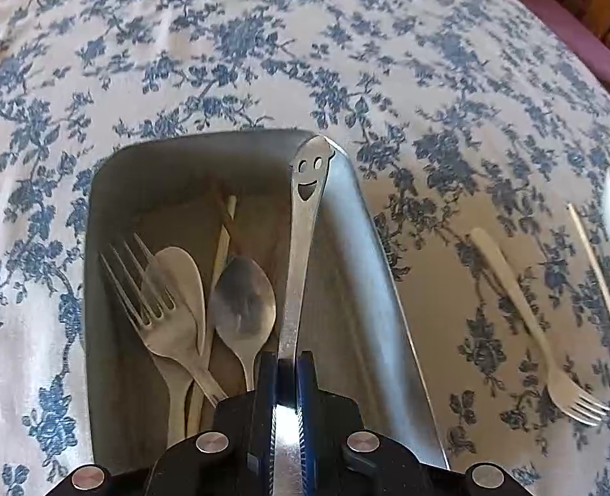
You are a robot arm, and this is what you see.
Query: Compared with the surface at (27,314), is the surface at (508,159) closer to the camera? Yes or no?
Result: No
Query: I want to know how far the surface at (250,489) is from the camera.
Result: 0.068 metres
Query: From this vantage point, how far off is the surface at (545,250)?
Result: 0.260 metres
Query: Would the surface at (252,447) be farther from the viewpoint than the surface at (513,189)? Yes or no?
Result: No
